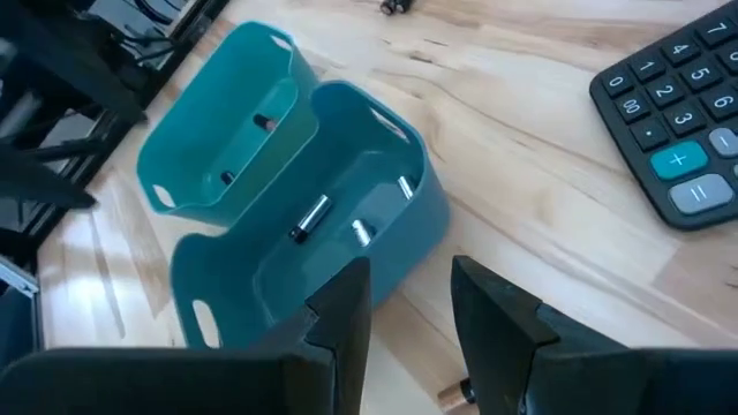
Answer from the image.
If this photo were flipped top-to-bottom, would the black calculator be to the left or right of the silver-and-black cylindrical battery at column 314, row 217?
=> right
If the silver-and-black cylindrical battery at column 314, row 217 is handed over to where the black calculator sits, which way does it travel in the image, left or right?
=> right
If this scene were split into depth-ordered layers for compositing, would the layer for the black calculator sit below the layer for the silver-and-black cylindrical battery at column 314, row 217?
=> no
